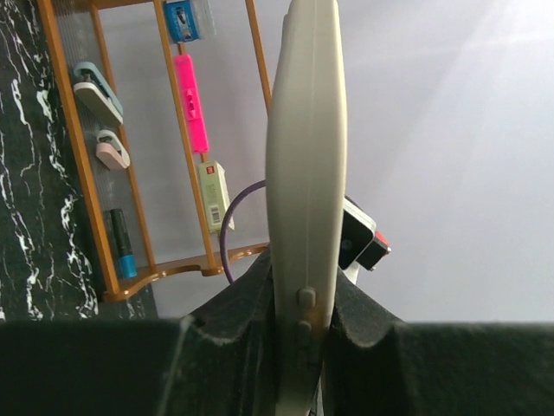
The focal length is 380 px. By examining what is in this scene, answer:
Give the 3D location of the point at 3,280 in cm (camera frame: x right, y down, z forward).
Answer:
(-25.8, 6.9, 37.0)

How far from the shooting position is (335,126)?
0.073 meters

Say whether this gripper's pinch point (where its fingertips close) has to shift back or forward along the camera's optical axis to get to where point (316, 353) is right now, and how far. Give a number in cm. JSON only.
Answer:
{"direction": "back", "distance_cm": 5.9}

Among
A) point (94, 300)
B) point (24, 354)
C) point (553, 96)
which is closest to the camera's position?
point (24, 354)

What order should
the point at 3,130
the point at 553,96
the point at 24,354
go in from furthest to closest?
the point at 553,96 → the point at 3,130 → the point at 24,354

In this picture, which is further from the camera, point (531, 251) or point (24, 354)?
point (531, 251)

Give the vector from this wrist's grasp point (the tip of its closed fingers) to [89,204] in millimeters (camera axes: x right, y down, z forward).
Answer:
(-260, -24, 373)

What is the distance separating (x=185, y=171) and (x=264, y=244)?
0.726ft

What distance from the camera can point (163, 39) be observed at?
0.550 metres

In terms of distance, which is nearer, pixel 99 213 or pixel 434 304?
pixel 99 213

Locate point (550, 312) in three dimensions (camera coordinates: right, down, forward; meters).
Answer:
(0.609, 0.232, 0.779)

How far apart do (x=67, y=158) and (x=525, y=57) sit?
87.6 centimetres

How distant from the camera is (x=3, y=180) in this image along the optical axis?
39.8cm

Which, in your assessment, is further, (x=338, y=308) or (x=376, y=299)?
(x=376, y=299)

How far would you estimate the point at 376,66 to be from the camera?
0.759 meters

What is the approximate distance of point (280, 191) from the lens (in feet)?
0.247

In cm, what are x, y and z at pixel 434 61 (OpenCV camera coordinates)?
(32.8, -30.3, 75.5)

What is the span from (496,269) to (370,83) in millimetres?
481

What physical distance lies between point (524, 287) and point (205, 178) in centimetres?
71.0

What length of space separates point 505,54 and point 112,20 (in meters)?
0.802

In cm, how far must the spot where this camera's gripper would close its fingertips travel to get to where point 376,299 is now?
68.3

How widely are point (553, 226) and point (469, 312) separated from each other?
26.2 centimetres

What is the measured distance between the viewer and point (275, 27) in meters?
0.769

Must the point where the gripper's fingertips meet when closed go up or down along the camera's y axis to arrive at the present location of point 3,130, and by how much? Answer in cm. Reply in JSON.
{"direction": "up", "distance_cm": 10.1}

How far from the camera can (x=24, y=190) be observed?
427mm

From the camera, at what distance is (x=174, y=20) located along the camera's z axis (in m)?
0.600

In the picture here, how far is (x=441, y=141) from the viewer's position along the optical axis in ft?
2.496
